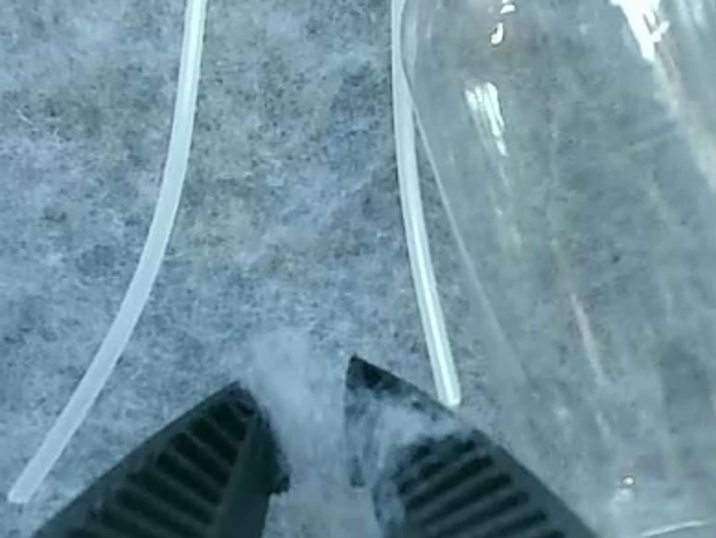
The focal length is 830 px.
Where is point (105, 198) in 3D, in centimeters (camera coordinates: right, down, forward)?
(-4.1, -1.2, 13.5)

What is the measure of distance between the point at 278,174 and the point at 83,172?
0.032 meters

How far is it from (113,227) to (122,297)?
1.2 centimetres

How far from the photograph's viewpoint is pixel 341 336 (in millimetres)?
134

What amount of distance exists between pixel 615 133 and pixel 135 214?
7.7cm

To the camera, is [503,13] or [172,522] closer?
[172,522]

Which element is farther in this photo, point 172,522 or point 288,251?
point 288,251

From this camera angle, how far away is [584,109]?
13.0cm

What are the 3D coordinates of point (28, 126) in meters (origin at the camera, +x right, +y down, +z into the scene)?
(-0.054, -0.024, 0.136)

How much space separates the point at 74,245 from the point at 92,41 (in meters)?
0.034

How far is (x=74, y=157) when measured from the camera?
0.444 ft

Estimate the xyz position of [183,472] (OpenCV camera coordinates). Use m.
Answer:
(-0.022, 0.026, 0.106)

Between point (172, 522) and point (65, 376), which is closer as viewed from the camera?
point (172, 522)

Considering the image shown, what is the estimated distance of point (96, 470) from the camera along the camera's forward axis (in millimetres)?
132

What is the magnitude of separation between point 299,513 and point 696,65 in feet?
0.308

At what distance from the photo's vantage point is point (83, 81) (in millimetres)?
136

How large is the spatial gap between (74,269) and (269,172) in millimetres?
36

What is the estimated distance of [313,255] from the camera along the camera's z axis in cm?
13.4

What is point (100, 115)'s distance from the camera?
0.445 ft

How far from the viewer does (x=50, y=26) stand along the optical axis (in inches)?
5.38

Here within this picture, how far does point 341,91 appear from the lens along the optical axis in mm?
136
